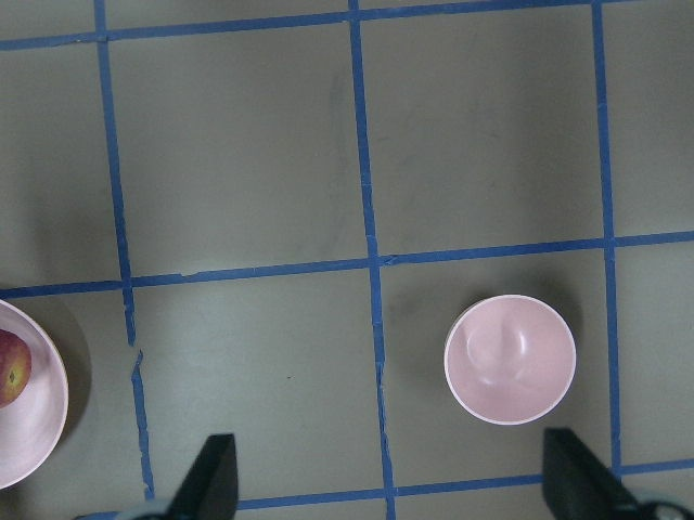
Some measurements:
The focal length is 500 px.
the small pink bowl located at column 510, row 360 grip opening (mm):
117
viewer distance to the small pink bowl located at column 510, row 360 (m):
0.506
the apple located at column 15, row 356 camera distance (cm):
45.2
